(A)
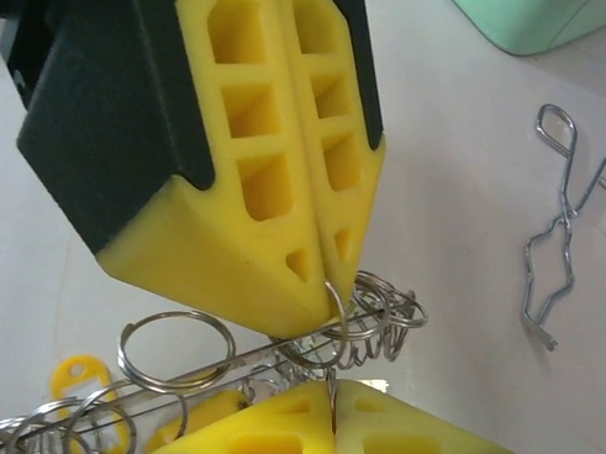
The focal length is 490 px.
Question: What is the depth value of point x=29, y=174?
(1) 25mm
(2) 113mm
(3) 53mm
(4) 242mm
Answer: 4

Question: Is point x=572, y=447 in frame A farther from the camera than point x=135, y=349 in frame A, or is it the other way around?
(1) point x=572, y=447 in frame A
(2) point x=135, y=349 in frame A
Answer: 1

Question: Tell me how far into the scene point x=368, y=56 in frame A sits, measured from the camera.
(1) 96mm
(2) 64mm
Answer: 1

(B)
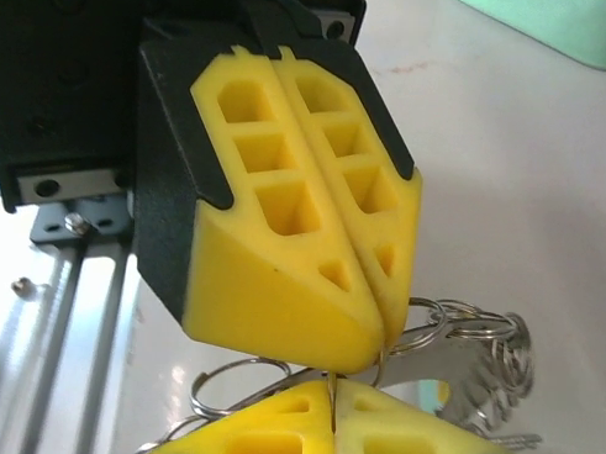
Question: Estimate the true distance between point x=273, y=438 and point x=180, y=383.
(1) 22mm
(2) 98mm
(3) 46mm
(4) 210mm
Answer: 4

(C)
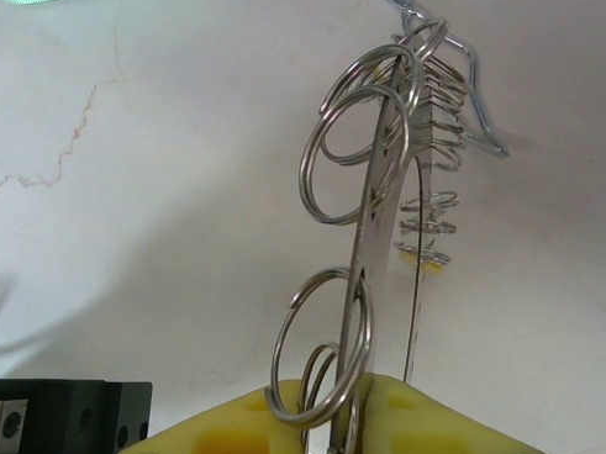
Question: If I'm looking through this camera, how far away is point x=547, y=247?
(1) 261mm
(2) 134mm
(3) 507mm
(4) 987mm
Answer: 1

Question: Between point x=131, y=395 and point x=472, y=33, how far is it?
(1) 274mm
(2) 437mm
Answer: 1

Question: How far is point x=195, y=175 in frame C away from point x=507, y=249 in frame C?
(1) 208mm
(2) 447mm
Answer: 1

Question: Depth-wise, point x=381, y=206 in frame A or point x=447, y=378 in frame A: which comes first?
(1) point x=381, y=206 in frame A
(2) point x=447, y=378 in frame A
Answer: 2

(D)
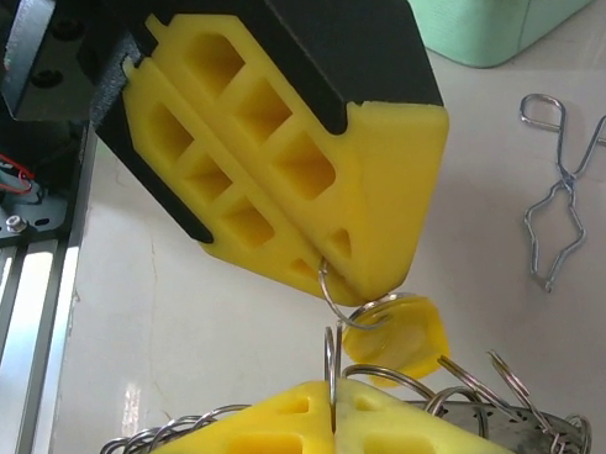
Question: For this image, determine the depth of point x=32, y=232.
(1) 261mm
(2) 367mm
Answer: 2

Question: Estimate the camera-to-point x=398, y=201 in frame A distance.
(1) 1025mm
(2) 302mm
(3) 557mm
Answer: 2

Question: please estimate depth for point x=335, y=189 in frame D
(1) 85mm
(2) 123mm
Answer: 1

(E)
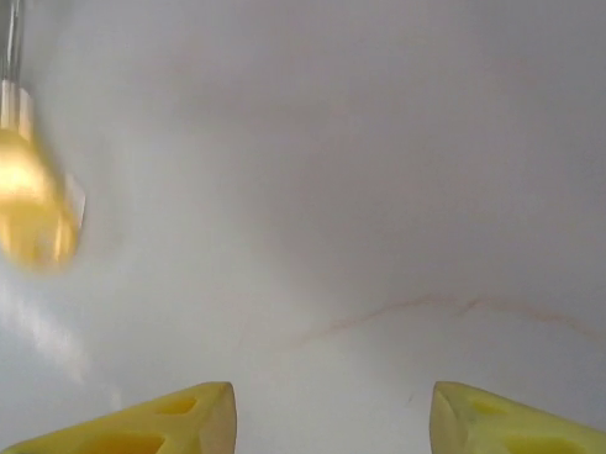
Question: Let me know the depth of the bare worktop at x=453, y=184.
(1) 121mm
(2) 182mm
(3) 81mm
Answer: 2

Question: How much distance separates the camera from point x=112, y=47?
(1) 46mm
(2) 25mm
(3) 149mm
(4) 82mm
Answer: 3

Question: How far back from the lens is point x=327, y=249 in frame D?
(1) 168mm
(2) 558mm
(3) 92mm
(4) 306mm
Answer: 3

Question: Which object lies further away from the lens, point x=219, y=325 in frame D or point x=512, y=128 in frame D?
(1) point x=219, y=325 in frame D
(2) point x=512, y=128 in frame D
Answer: 2

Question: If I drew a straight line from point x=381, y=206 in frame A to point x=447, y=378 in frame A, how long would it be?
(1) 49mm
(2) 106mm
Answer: 2

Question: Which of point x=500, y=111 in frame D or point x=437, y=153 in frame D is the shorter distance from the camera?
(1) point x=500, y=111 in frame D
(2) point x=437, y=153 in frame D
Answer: 2

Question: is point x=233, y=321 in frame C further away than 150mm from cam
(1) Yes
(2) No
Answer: 1

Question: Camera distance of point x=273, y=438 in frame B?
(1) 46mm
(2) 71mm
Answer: 2

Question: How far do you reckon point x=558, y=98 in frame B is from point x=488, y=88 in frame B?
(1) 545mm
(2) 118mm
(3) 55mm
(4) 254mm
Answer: 3

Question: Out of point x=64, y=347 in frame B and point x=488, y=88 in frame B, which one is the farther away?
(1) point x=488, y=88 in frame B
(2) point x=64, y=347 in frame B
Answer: 1

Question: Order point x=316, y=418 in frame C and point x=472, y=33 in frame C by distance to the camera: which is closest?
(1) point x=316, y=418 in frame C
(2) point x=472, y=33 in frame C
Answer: 1

